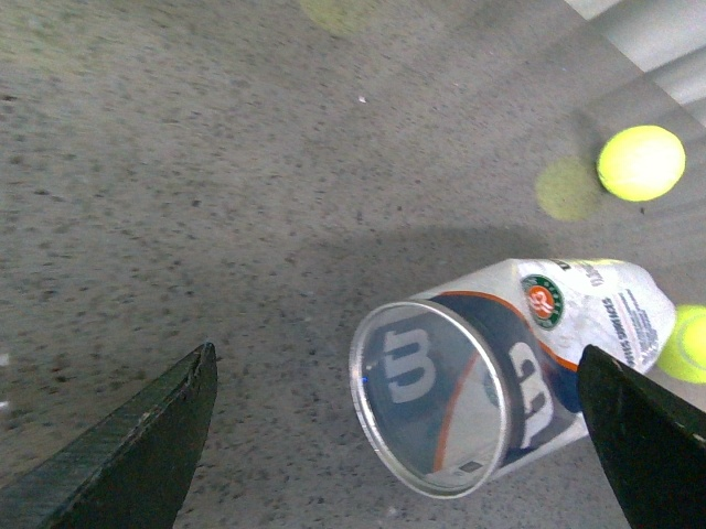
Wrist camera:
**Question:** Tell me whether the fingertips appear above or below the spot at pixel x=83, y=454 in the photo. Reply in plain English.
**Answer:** The fingertips appear above the spot at pixel x=83, y=454 in the photo.

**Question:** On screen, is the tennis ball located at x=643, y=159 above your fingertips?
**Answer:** Yes.

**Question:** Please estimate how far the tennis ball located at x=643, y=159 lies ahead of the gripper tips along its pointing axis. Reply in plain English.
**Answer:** Projected onto the approach axis, the distance from the fingertips to the tennis ball located at x=643, y=159 comes to 30.0 cm.

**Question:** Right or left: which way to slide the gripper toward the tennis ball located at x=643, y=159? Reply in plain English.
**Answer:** In this image, the tennis ball located at x=643, y=159 sits on the gripper's right.

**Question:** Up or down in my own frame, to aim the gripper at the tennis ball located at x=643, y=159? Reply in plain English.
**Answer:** In gripper coordinates, pointing straight at the tennis ball located at x=643, y=159 requires the gripper to move down.

